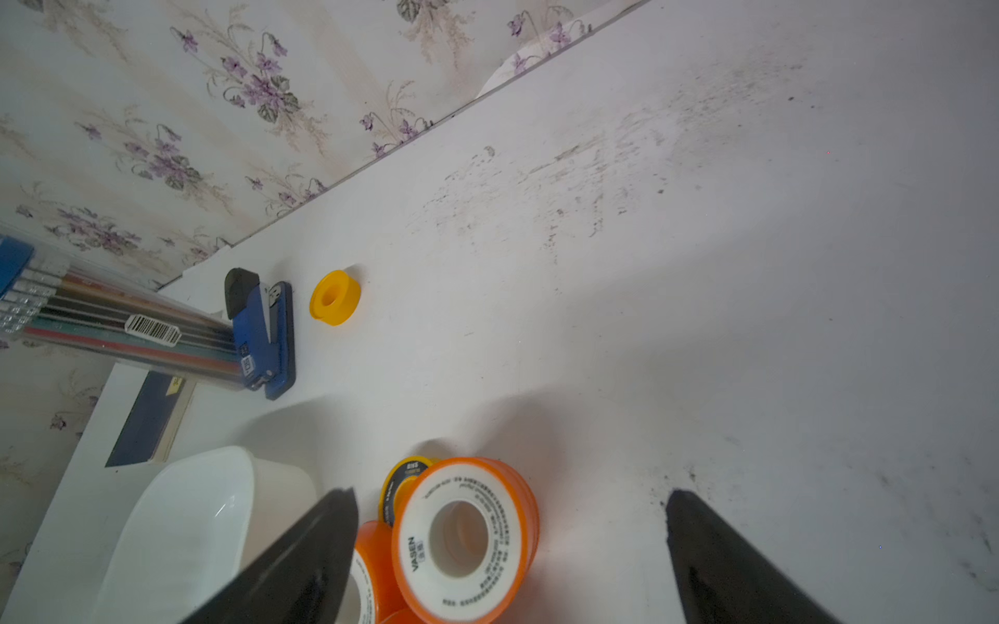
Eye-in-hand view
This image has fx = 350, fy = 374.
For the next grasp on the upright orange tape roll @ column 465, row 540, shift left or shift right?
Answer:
left
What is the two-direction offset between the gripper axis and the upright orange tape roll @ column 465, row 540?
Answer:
left by 2.3 cm, then down by 11.8 cm
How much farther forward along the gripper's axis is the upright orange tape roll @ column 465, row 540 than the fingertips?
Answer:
~6.5 cm
